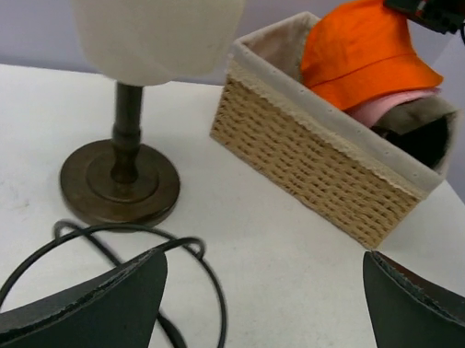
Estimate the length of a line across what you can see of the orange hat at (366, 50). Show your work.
Real size ≈ 17.1 cm
Endpoints: (301, 67), (410, 39)
Size in pixels = √((410 − 301)² + (67 − 39)²) = 113 px
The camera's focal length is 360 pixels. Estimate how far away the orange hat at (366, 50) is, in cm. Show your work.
Depth = focal length × real size / size in pixels = 360 × 17.1 / 113 = 54.5 cm
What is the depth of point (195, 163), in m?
0.586
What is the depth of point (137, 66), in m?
0.309
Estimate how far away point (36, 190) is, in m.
0.458
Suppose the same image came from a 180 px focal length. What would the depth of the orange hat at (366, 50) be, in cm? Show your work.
Depth = focal length × real size / size in pixels = 180 × 17.1 / 113 = 27.2 cm
